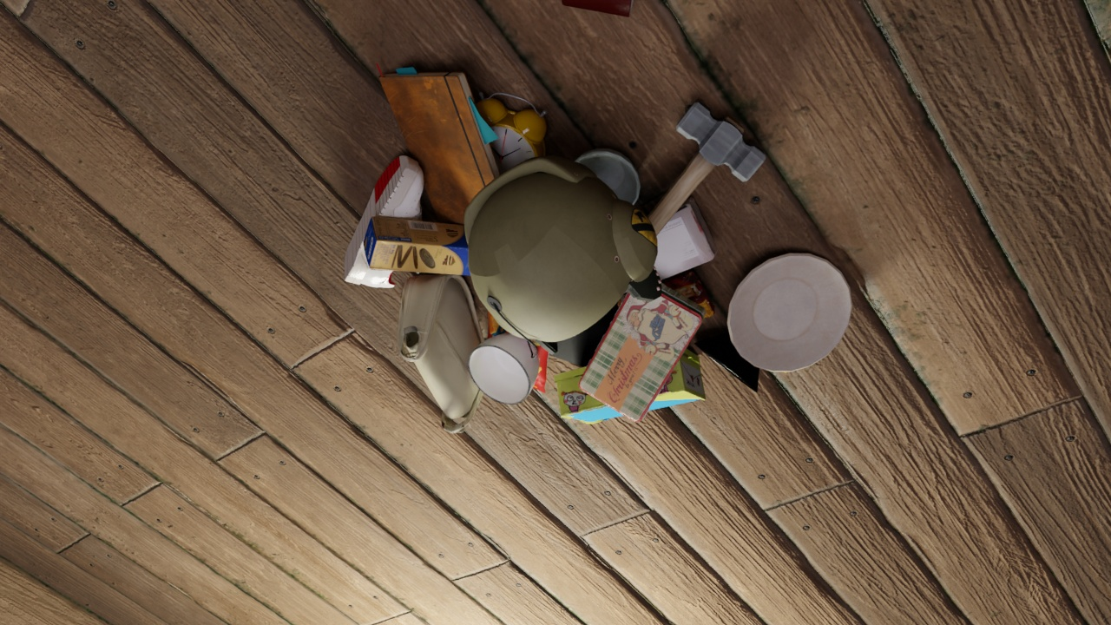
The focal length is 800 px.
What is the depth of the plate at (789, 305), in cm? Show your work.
Endpoints: (727, 311), (852, 311)
Physical size ≈ 18.7 cm
Size in pixels = 852 − 727 = 125 px
Depth = focal length × physical size ÷ size in pixels = 800 × 18.7 ÷ 125 = 119.7 cm
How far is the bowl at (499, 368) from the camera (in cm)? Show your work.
Endpoints: (505, 332), (505, 404)
Physical size ≈ 11.6 cm
Size in pixels = 404 − 332 = 72 px
Depth = focal length × physical size ÷ size in pixels = 800 × 11.6 ÷ 72 = 128.9 cm
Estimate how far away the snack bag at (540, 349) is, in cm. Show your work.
Endpoints: (487, 313), (546, 383)
Physical size ≈ 15.3 cm
Size in pixels = √((546 − 487)² + (383 − 313)²) = 92 px
Depth = focal length × physical size ÷ size in pixels = 800 × 15.3 ÷ 92 = 133.0 cm
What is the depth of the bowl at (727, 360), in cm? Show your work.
Endpoints: (696, 337), (758, 385)
Physical size ≈ 12.4 cm
Size in pixels = √((758 − 696)² + (385 − 337)²) = 78 px
Depth = focal length × physical size ÷ size in pixels = 800 × 12.4 ÷ 78 = 127.2 cm
